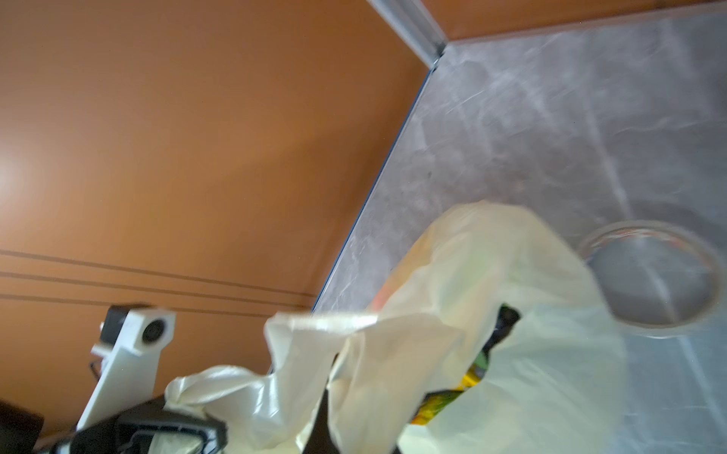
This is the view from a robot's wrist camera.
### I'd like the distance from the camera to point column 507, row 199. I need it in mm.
342

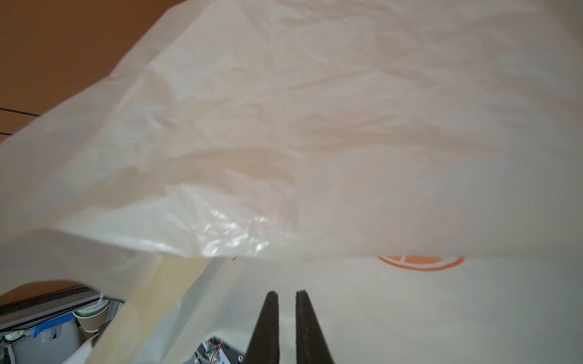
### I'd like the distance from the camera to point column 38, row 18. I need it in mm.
289

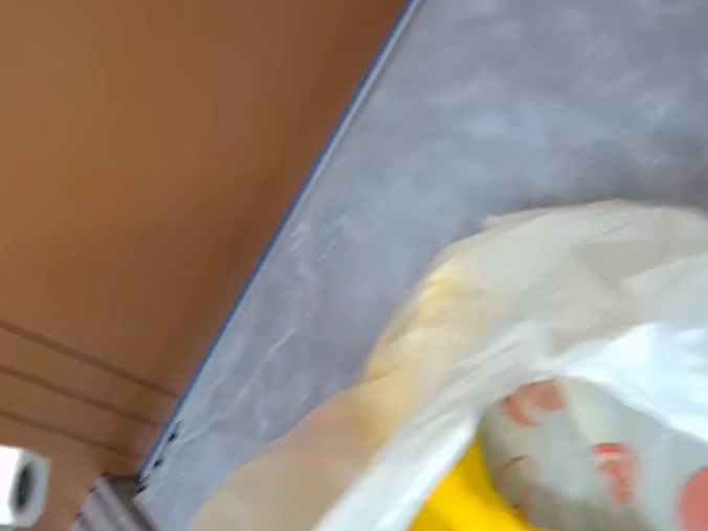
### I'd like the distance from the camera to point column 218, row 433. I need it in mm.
623

